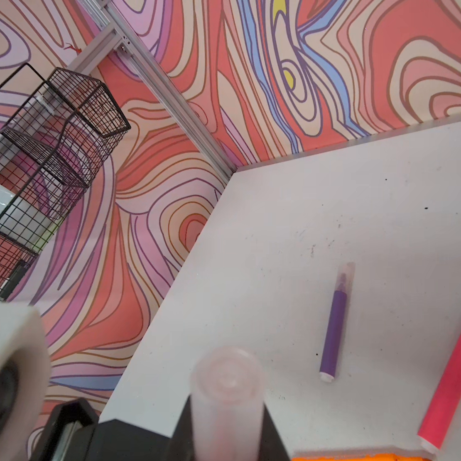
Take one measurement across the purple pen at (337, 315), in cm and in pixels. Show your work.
Actual size ≈ 13.9 cm
Endpoints: (326, 381), (347, 263)
Size in pixels = √((347 − 326)² + (381 − 263)²) = 120 px
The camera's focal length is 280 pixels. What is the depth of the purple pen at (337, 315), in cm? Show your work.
Depth = focal length × actual size ÷ size in pixels = 280 × 13.9 ÷ 120 = 32.4 cm
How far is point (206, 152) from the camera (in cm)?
72.2
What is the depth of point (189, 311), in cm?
52.2
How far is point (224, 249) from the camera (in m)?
0.56
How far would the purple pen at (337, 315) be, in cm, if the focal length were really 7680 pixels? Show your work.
Depth = focal length × actual size ÷ size in pixels = 7680 × 13.9 ÷ 120 = 889.6 cm
